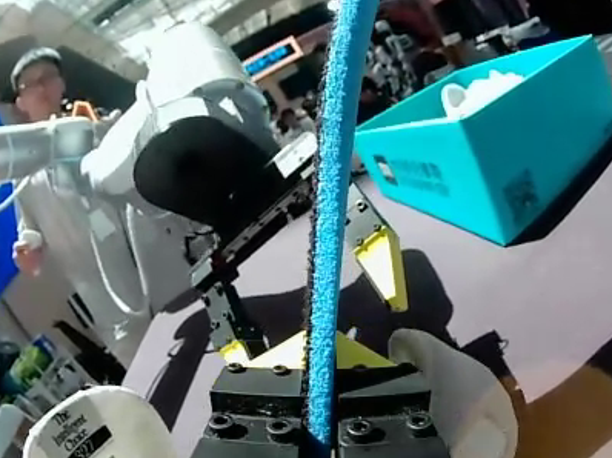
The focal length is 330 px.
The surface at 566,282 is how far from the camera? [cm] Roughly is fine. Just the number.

20

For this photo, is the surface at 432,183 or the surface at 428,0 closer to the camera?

surface at 432,183

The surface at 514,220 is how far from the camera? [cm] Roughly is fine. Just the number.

27

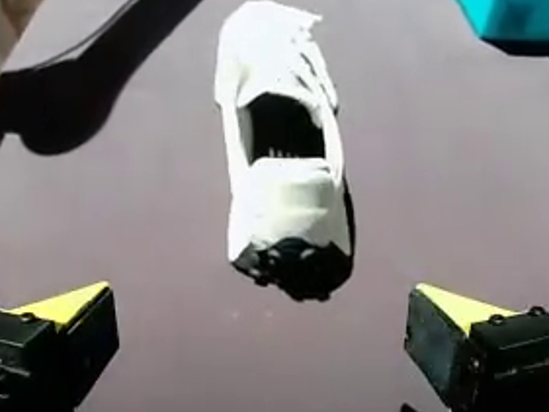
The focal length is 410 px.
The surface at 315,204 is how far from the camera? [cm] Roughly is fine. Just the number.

23

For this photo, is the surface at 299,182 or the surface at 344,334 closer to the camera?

surface at 299,182

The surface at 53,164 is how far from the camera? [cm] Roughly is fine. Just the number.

38

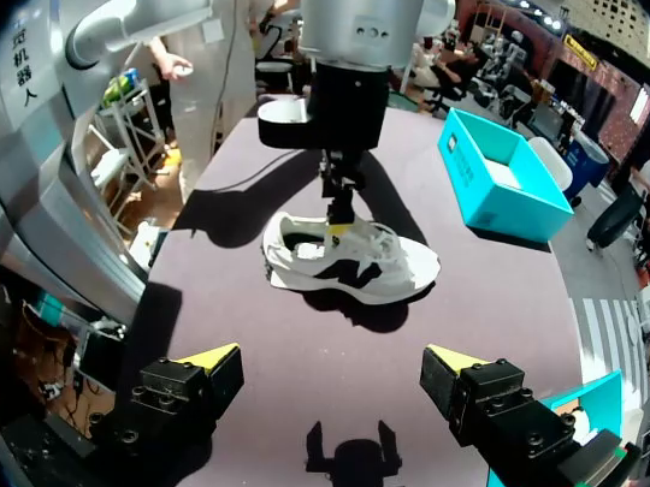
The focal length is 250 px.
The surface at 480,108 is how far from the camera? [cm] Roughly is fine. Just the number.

316

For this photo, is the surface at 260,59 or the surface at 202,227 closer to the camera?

surface at 202,227

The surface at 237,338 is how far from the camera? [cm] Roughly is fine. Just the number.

36

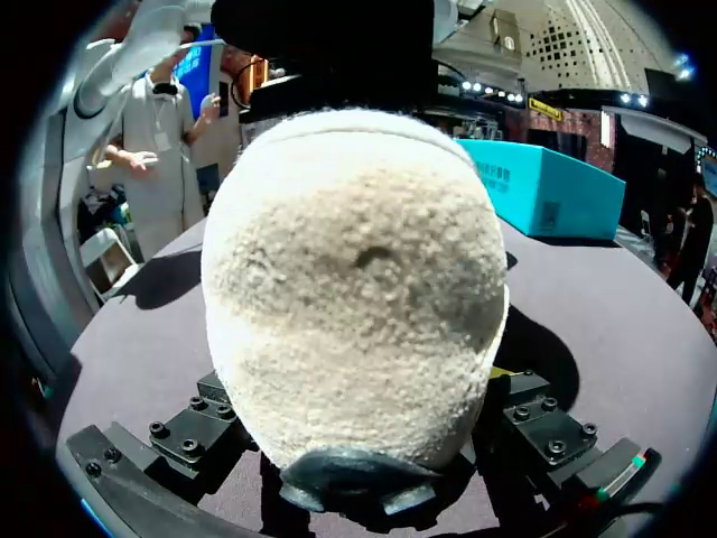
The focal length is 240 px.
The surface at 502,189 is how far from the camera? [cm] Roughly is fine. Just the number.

36

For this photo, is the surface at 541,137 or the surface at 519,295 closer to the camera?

surface at 519,295

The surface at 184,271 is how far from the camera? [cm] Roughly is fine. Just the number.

24

